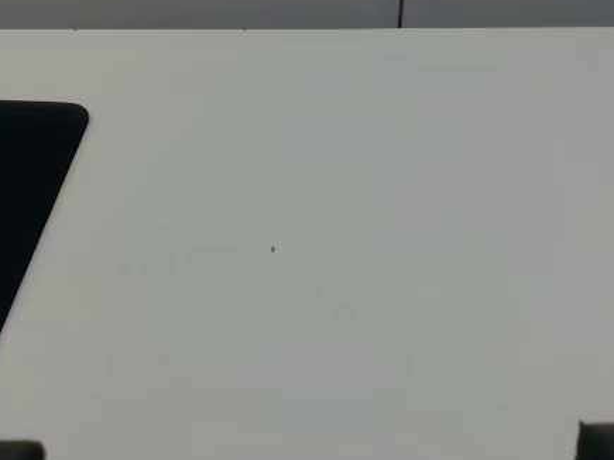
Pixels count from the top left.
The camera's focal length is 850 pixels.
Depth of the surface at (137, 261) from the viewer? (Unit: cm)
Somewhere near 47.1 cm.
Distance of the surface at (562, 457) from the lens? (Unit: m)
About 0.380 m.
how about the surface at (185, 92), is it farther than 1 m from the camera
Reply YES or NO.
NO.
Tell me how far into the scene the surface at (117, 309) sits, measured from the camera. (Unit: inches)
The camera is 17.6 in from the surface at (117, 309).
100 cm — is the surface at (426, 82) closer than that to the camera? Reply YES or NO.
YES.
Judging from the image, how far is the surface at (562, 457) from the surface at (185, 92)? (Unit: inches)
Best guess: 13.5 in.
